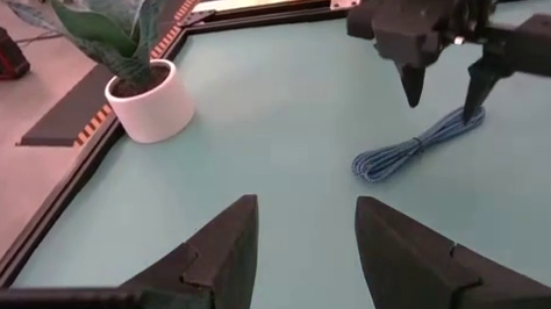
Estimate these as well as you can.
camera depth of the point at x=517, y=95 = 0.43 m
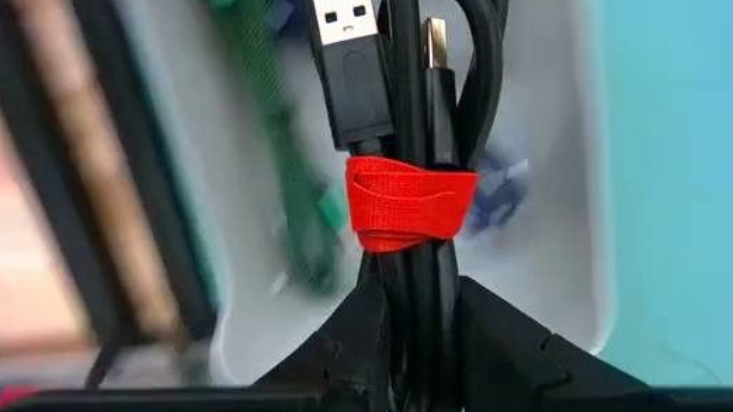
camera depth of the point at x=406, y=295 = 0.09 m
